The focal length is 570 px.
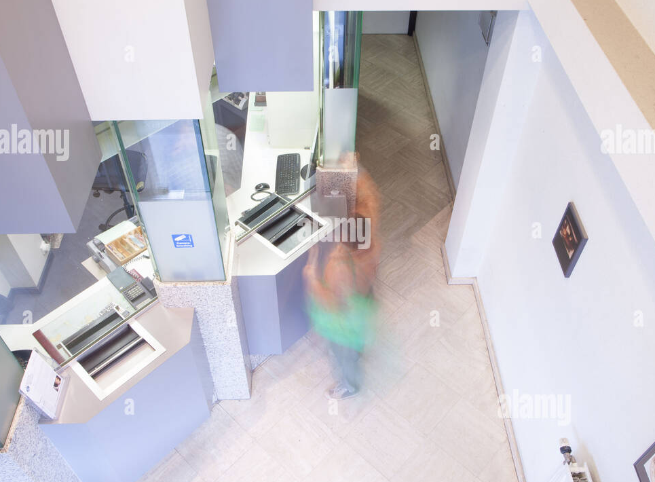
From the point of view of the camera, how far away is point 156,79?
278cm

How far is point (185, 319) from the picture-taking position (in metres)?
3.99

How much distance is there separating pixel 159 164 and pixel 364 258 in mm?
2476

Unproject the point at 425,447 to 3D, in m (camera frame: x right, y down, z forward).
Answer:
(0.75, 1.59, 4.32)

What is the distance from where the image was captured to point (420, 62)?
849 centimetres

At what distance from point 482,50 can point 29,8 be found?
4.41 m

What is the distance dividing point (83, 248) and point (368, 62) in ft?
18.7

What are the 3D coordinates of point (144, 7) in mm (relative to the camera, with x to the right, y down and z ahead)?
(-804, -1024, 2553)

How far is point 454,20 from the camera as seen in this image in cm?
676

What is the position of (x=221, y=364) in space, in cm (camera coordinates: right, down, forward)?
(-82, 95, 437)

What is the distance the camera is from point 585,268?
3.23 metres

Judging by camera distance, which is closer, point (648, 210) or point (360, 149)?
point (648, 210)

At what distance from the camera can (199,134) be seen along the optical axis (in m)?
3.15

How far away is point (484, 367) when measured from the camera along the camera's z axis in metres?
4.83

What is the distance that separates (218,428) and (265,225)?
1.65 metres

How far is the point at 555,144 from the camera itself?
3665mm

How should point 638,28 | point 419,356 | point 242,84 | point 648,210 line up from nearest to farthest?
point 648,210 < point 638,28 < point 242,84 < point 419,356

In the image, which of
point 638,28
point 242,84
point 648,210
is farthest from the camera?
point 242,84

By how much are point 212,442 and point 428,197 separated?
350cm

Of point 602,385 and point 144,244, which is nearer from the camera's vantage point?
point 602,385

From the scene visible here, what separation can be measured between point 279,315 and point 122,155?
194 cm

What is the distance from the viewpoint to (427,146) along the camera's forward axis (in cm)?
708

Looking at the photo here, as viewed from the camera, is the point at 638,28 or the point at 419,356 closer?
the point at 638,28
